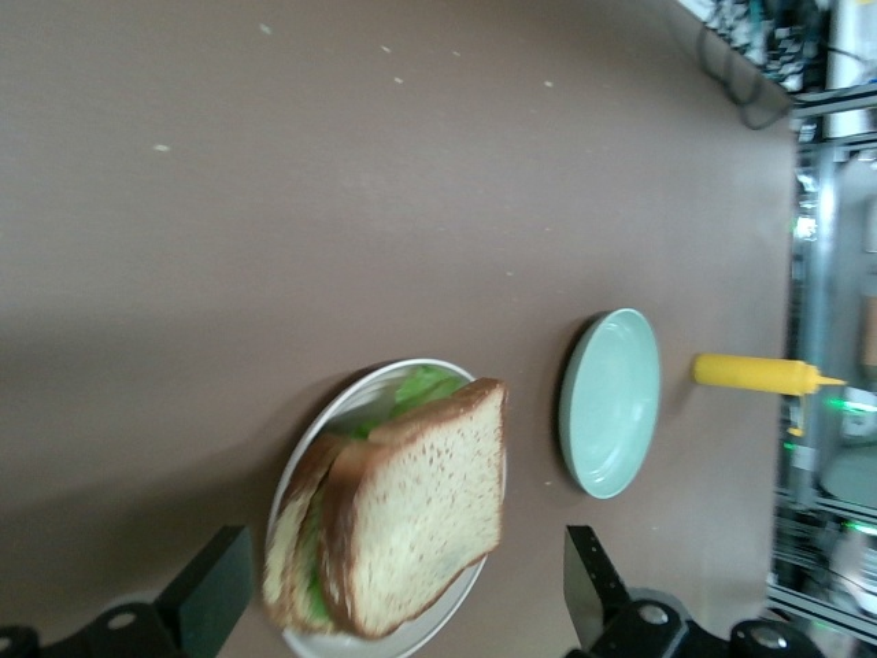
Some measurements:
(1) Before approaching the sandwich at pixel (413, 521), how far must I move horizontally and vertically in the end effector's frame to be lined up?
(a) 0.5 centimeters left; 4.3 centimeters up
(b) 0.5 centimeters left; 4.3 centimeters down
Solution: b
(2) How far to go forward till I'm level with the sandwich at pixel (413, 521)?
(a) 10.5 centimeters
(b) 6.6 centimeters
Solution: a
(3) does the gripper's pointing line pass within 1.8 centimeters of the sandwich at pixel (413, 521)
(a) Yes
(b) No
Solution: b
